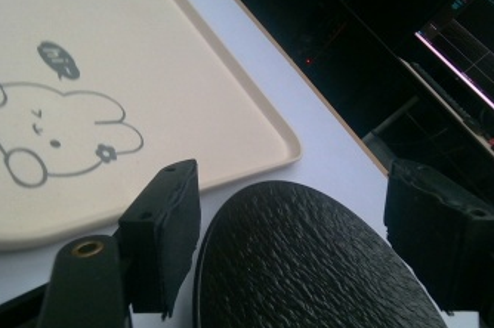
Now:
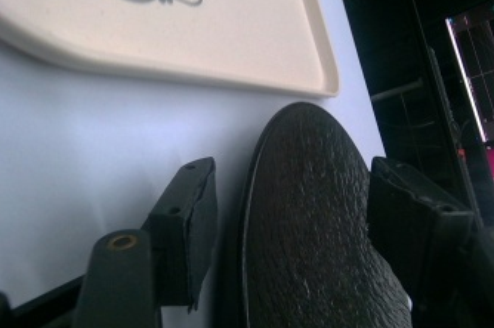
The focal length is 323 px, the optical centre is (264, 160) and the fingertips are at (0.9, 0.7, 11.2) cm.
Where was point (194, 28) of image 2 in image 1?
[140, 168]
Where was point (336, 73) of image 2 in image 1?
[297, 139]
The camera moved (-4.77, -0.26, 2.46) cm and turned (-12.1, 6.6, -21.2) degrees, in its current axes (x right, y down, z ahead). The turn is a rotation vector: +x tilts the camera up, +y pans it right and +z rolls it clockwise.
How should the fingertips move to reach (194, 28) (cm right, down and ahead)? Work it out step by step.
In image 1: (140, 168)
Lens distortion: small
Without the rotation = (140, 168) rotated by (12.1, -6.6, 21.2) degrees = (110, 42)
Shift in x = 110 − 194 = -84 px
Pixels from centre = 110 − 264 = -154 px
Depth = (focal length × move right − pixels from centre × move ahead) ÷ shift = (323 × (-4.77) − (-154) × 2.46) ÷ (-84) = (-1540.71 − (-378.84)) ÷ (-84) = -1161.87 ÷ (-84) = 13.8 cm
Right of the camera = (x − centre x) × depth ÷ focal length = (194 − 264) × 13.8 ÷ 323 = -3.0 cm
Down from the camera = (y − centre y) × depth ÷ focal length = (28 − 160) × 13.8 ÷ 323 = -5.6 cm
Offset = (right, down, depth) − fingertips = (-3.0, -5.6, 13.8) − (0.9, 0.7, 11.2) = (-3.9, -6.3, 2.6) cm
Would closing now pinch that exact spot? no
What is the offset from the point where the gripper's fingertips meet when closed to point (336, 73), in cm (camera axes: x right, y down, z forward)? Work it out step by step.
In image 1: (297, 139)
Lens distortion: small
Without the rotation = (297, 139) rotated by (12.1, -6.6, 21.2) degrees = (279, 77)
Shift in x = 279 − 336 = -57 px
Pixels from centre = 279 − 264 = 15 px
Depth = (focal length × move right − pixels from centre × move ahead) ÷ shift = (323 × (-4.77) − 15 × 2.46) ÷ (-57) = (-1540.71 − 36.9) ÷ (-57) = -1577.61 ÷ (-57) = 27.7 cm
Right of the camera = (x − centre x) × depth ÷ focal length = (336 − 264) × 27.7 ÷ 323 = 6.2 cm
Down from the camera = (y − centre y) × depth ÷ focal length = (73 − 160) × 27.7 ÷ 323 = -7.5 cm
Offset = (right, down, depth) − fingertips = (6.2, -7.5, 27.7) − (0.9, 0.7, 11.2) = (5.3, -8.2, 16.5) cm
Would closing now pinch that exact spot? no
